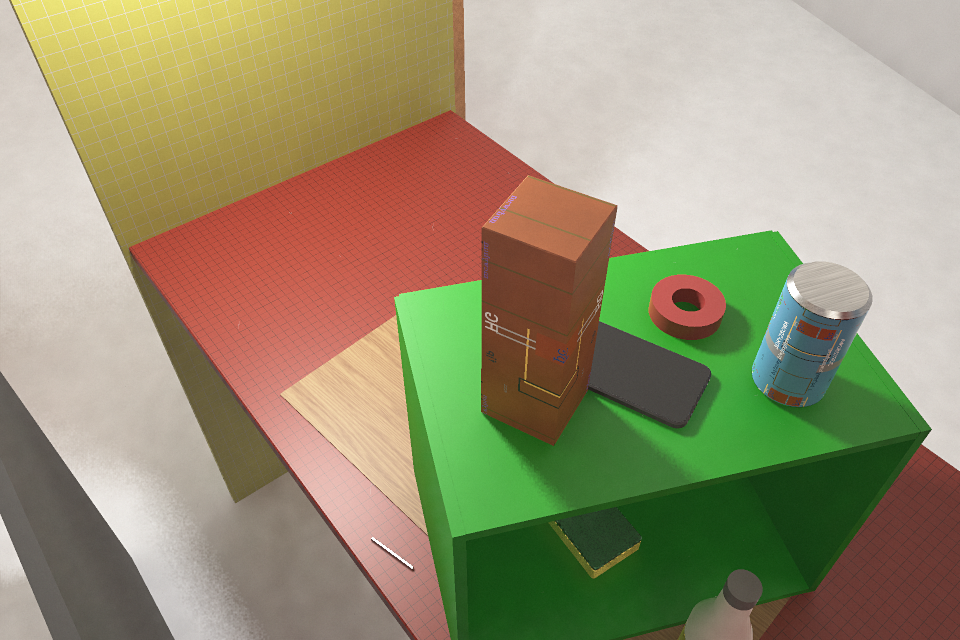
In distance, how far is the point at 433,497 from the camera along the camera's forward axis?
74.2cm

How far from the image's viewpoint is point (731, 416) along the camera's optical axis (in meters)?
0.690

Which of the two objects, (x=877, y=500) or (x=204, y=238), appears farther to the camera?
(x=204, y=238)

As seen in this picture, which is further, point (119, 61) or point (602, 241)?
point (119, 61)

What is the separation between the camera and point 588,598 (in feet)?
2.954

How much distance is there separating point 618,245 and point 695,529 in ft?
1.771

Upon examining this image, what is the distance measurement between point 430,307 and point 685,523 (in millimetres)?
442

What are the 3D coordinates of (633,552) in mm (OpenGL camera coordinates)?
(184, -278, -937)

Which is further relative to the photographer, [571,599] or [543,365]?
[571,599]

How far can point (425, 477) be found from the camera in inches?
31.86

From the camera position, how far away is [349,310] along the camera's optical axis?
123.3 centimetres

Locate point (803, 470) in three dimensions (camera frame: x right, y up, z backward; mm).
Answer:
(362, -168, -876)

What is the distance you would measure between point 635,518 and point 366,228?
69.0 cm

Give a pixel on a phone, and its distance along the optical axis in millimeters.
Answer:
(646,376), 710 millimeters

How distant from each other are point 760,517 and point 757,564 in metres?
0.065

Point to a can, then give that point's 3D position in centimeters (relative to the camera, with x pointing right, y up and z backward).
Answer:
[810, 332], at (26.5, -1.0, -62.7)

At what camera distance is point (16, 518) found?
31.07 inches

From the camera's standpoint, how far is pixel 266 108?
1.347m

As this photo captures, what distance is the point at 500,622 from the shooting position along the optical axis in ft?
2.892
